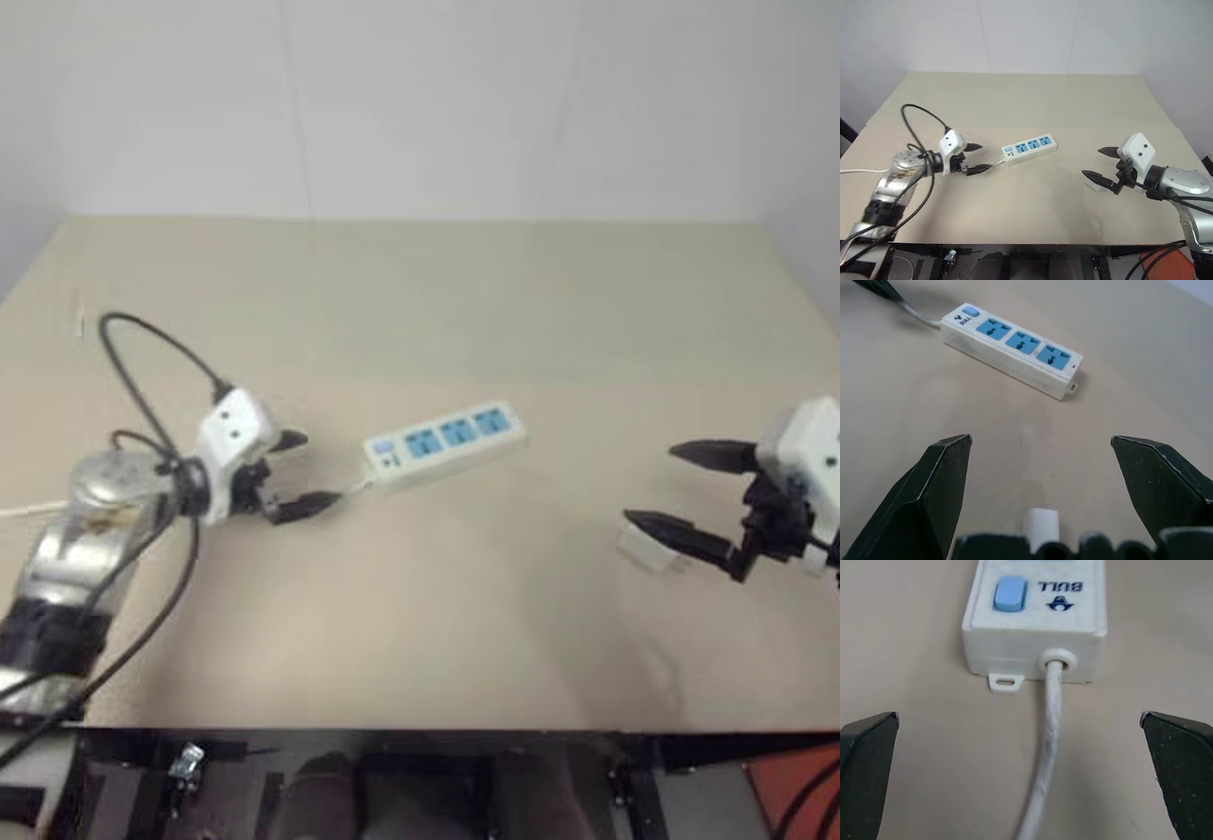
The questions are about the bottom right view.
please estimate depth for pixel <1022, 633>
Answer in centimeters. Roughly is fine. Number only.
15
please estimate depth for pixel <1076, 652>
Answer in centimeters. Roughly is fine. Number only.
16
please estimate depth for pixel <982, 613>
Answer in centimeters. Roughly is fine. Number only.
15
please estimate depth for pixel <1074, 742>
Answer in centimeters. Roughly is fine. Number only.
15
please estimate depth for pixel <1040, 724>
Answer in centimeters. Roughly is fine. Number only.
16
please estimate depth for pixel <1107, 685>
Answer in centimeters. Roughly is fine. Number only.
17
